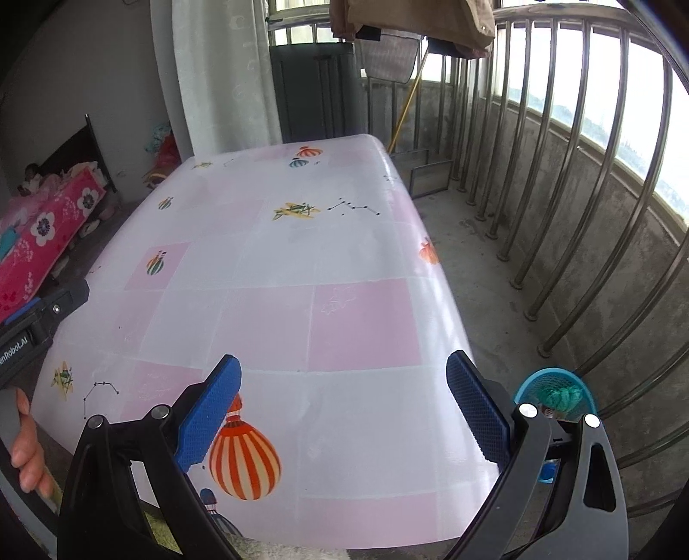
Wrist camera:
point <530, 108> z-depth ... 61.4 cm.
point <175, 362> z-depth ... 22.0 cm.
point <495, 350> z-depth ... 70.1 cm.
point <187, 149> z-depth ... 80.9 cm.
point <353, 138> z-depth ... 63.4 cm.
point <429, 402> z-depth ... 18.5 cm.
